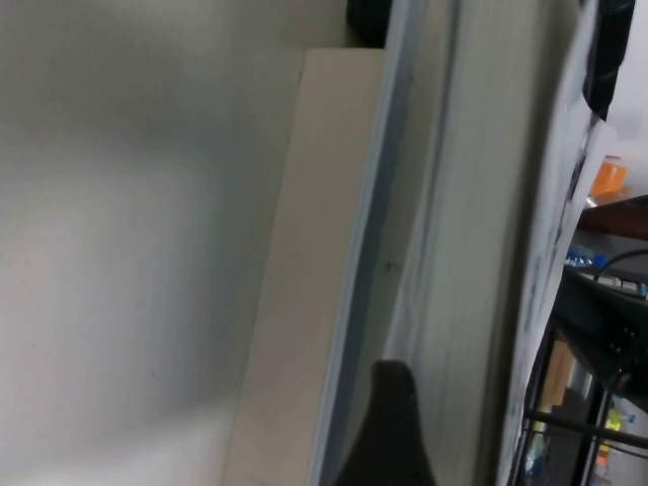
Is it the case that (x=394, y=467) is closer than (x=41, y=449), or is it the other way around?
(x=394, y=467)

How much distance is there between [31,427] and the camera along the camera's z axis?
0.135 meters

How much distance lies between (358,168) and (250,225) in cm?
4.1

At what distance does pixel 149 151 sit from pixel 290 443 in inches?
4.34

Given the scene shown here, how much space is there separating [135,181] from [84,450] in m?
0.067

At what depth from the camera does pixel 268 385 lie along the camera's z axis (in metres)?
0.216

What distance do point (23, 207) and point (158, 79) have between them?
0.050 metres

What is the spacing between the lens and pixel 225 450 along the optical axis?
0.218 metres

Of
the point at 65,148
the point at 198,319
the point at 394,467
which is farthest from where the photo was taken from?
the point at 198,319

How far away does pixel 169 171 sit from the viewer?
0.165 m

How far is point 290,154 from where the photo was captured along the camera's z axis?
22.1 cm

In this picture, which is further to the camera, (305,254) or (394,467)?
(305,254)

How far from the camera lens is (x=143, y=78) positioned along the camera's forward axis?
151mm

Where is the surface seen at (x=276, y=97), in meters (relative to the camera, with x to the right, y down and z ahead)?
(-0.015, -0.053, 0.211)

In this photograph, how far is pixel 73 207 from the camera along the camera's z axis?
0.448ft

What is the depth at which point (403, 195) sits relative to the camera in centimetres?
20.4

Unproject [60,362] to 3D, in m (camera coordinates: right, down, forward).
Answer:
(-0.059, 0.025, 0.140)

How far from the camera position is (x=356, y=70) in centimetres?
21.1

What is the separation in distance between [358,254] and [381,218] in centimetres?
1.5

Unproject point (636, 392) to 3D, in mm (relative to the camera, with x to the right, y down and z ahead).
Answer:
(188, 84, 367)

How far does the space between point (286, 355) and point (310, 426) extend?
25mm

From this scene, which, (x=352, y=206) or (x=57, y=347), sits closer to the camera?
(x=57, y=347)

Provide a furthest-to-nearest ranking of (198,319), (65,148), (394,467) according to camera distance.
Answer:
1. (198,319)
2. (65,148)
3. (394,467)
